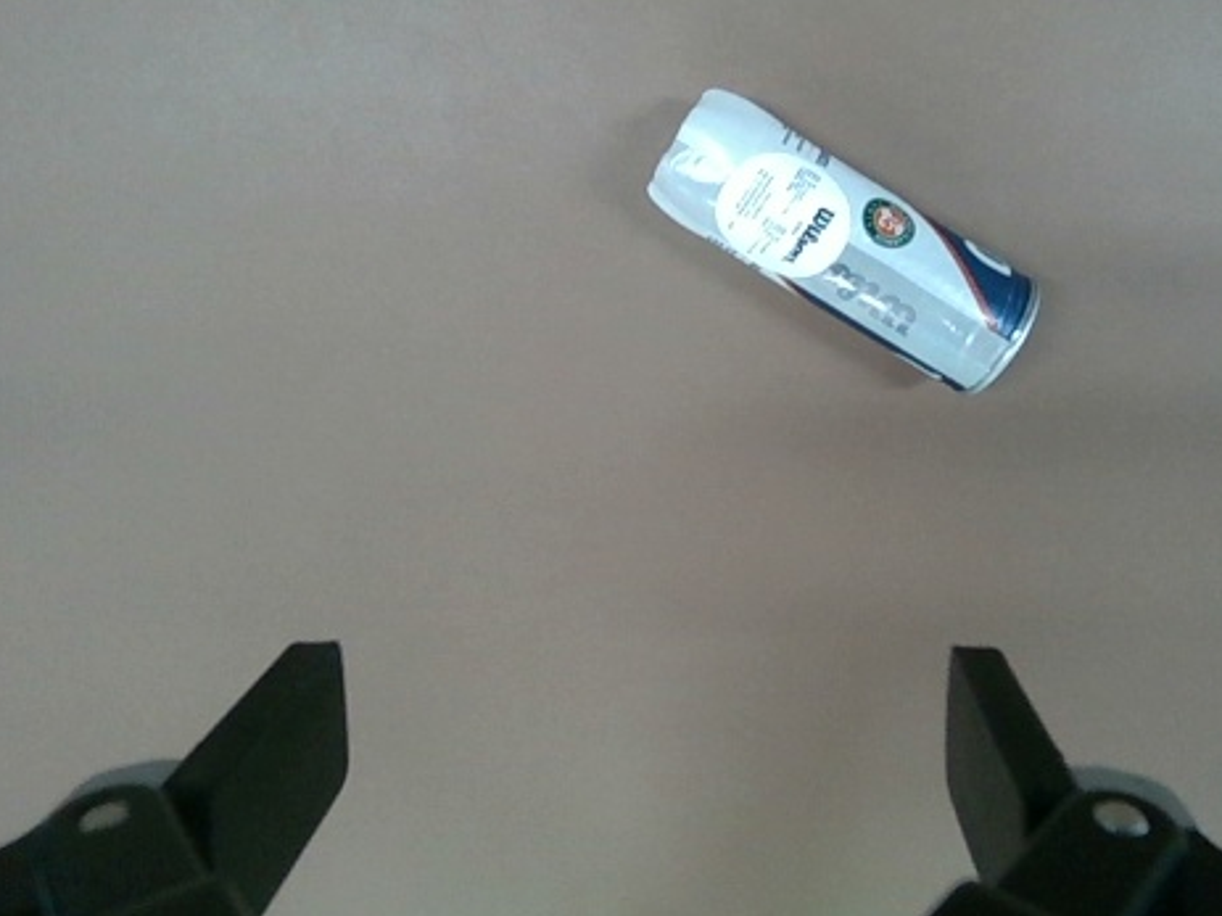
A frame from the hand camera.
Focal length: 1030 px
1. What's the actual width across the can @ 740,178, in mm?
71mm
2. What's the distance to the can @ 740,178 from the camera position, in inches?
20.8in
